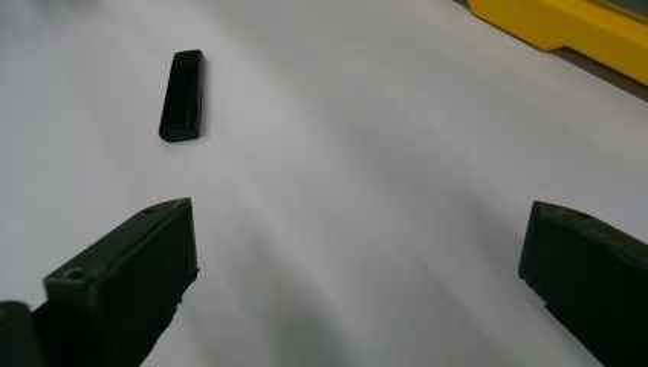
Is the spot at pixel (615, 190) more distant from the camera than 3 inches? -> Yes
How far is the spot at pixel (615, 190) away from the spot at pixel (421, 17)? A rough figure will do. -> 5 inches
Quick check: how far is the spot at pixel (304, 161) from the spot at pixel (417, 208)? A rough figure will do. -> 2 inches
How distant is the spot at pixel (489, 250) from the spot at pixel (245, 236)? A rough figure will do. -> 4 inches
The spot at pixel (421, 17) farther than the spot at pixel (304, 161) by? A rough figure will do. -> 2 inches
Range to the spot at pixel (370, 214)? A rough figure will do. -> 5 inches
Let me know the depth of the spot at pixel (489, 250). A rough figure will do. -> 5 inches
